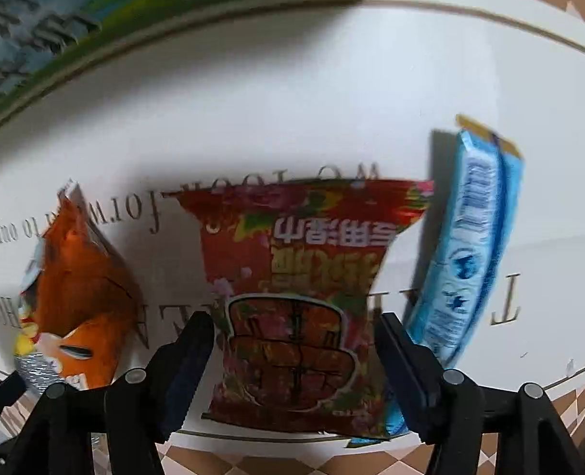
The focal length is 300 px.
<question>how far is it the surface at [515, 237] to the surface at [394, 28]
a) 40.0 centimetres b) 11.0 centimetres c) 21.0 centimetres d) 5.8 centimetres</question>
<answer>b) 11.0 centimetres</answer>
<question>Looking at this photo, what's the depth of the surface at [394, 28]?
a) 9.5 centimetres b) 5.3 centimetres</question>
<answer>a) 9.5 centimetres</answer>
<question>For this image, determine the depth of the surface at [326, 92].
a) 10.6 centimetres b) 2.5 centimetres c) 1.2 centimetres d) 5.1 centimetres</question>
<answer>a) 10.6 centimetres</answer>
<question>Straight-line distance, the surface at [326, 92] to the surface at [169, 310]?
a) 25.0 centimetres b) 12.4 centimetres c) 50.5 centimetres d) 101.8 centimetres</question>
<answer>b) 12.4 centimetres</answer>
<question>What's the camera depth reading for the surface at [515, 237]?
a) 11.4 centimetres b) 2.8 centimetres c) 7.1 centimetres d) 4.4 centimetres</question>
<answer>a) 11.4 centimetres</answer>
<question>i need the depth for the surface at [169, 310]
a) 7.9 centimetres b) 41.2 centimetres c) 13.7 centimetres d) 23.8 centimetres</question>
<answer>c) 13.7 centimetres</answer>
